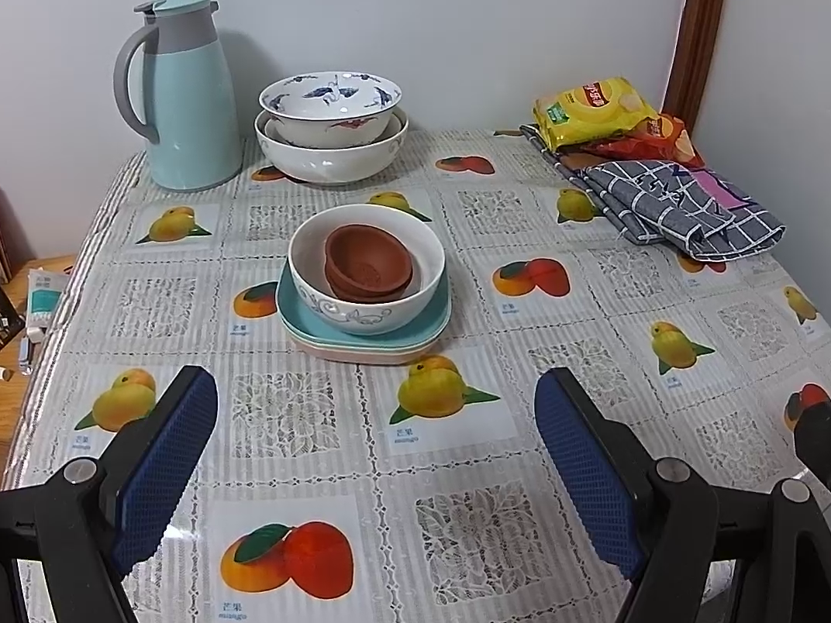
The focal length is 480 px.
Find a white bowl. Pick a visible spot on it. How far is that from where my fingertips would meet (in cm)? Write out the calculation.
Where the fingertips would meet: at (374, 371), depth ~ 13.1 cm
White bowl: at (355, 318), depth ~ 34.1 cm
Ahead = object depth - fingertip depth = 34.1 - 13.1 = 21.0 cm
Right of the fingertips ~ -1.4 cm
Down from the fingertips ~ 1.6 cm
Straight-line distance = sqrt(ahead**2 + right**2 + down**2) = sqrt(21.0**2 + (-1.4)**2 + 1.6**2) = 21.1 cm
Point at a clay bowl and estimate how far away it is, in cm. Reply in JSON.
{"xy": [368, 265], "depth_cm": 40.0}
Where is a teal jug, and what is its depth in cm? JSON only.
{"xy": [187, 125], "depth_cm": 53.0}
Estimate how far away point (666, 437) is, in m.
0.313
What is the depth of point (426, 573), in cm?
24.4
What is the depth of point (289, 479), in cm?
29.2
